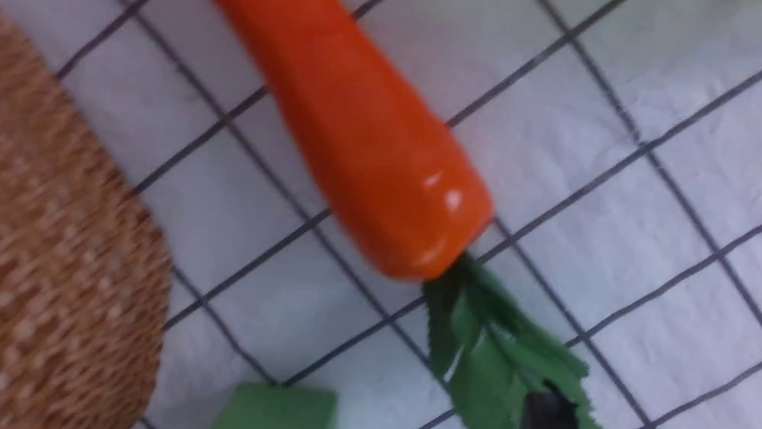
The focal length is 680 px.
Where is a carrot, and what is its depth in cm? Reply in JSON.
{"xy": [404, 189], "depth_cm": 17.9}
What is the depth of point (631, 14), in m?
0.192
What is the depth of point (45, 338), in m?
0.159
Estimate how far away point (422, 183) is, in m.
0.180
